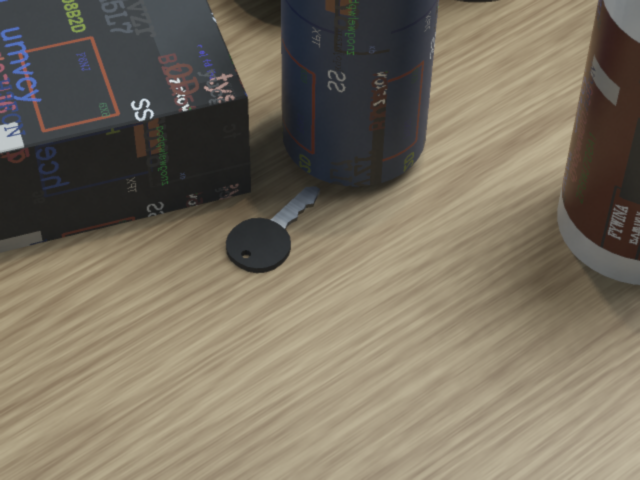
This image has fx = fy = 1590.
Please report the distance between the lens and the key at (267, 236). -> roughly 0.638 m
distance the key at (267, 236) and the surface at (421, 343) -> roughly 0.078 m
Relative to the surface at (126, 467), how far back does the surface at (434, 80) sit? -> roughly 0.127 m
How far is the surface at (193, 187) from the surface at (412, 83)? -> roughly 0.099 m
